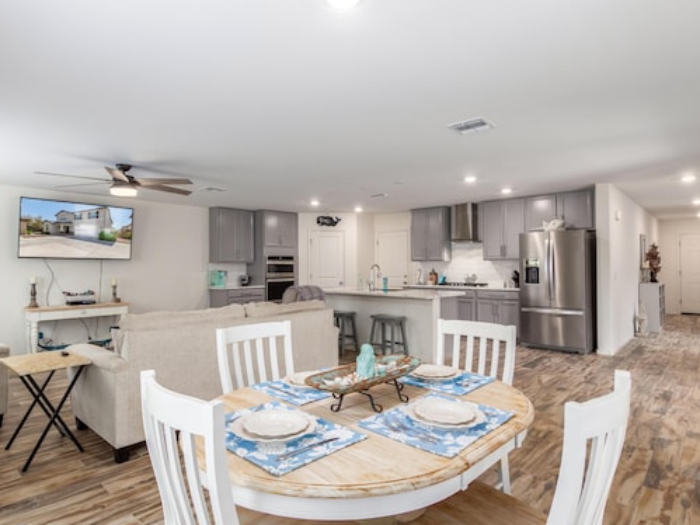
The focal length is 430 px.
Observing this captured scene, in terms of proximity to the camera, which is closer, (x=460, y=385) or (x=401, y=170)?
(x=460, y=385)

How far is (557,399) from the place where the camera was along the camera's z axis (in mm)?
4070

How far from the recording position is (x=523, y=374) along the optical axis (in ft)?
16.4

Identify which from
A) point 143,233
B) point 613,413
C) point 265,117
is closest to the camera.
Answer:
point 613,413

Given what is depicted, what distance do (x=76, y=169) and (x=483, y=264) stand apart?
6.41 m

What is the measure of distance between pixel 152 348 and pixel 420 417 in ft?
7.34

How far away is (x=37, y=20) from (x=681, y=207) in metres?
10.0

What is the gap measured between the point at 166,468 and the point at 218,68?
2.01 meters

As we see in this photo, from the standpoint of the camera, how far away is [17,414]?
3750 millimetres

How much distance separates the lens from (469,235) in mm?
7684

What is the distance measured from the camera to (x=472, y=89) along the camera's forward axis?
8.59 ft

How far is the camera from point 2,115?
117 inches

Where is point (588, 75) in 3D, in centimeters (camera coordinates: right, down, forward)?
(133, -105, 242)

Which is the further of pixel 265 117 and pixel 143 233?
pixel 143 233

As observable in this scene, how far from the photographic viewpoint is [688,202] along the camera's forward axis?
7.72m

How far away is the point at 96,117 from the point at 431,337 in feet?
13.5

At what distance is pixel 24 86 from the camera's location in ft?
8.21

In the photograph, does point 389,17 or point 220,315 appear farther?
point 220,315

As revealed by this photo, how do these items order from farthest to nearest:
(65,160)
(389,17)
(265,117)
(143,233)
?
1. (143,233)
2. (65,160)
3. (265,117)
4. (389,17)

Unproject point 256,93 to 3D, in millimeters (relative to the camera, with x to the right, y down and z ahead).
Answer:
(-585, -1052, 2664)

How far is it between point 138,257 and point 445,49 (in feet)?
20.2

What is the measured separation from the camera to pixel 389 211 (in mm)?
8904

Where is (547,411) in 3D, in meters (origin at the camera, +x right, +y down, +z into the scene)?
(1.69, 1.27, 3.72)
